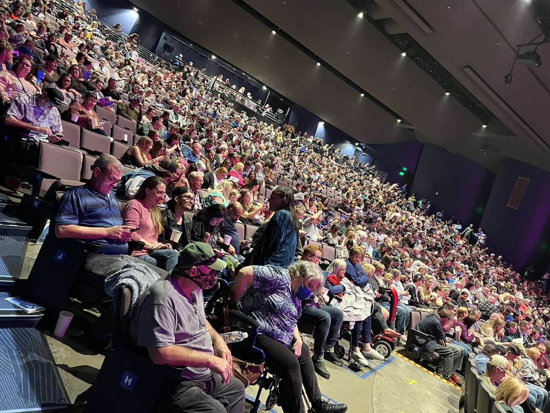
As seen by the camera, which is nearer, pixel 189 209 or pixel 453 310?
pixel 189 209

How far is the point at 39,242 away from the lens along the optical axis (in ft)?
11.3

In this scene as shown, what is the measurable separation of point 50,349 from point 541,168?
24.0 m

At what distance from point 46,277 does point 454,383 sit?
5605 mm

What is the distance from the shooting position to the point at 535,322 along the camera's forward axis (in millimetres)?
12570

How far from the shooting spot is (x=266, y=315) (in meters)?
2.63

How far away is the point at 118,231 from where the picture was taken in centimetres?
250

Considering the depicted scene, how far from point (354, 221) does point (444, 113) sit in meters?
13.3

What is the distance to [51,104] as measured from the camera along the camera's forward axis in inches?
165

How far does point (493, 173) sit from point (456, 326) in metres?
20.6

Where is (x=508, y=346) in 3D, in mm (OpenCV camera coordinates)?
(3371, 2015, 5516)

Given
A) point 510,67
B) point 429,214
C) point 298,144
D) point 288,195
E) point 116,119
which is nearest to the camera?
point 288,195

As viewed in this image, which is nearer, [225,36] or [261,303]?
[261,303]

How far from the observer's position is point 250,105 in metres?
22.4

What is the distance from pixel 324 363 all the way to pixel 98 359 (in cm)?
232

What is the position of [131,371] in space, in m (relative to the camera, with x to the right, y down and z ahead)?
(-0.63, 0.72, 1.67)

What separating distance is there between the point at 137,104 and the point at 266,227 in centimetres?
568

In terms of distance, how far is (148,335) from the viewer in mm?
1606

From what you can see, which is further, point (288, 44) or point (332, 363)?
point (288, 44)

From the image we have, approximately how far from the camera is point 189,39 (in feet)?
72.8

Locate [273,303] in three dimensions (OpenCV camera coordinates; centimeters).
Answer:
(-1, 67, 265)

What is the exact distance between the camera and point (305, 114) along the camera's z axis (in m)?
26.7

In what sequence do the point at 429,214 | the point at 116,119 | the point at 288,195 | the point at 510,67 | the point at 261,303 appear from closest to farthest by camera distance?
the point at 261,303 < the point at 288,195 < the point at 116,119 < the point at 510,67 < the point at 429,214
